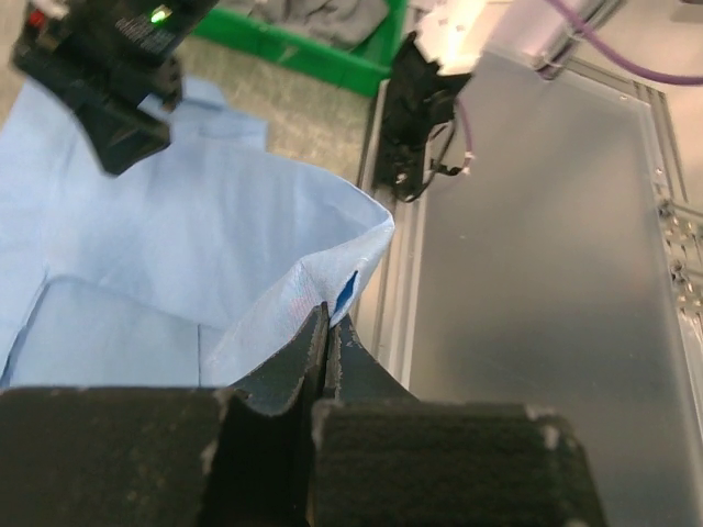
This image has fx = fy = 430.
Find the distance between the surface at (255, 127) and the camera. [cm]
Around 52.7 centimetres
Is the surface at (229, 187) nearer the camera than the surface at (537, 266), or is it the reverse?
The surface at (229, 187)
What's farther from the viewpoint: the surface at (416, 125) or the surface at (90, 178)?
The surface at (416, 125)
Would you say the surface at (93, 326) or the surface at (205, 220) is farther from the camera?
The surface at (205, 220)
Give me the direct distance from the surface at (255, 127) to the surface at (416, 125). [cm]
Around 20.1 centimetres
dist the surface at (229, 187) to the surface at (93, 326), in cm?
Around 20.0 centimetres
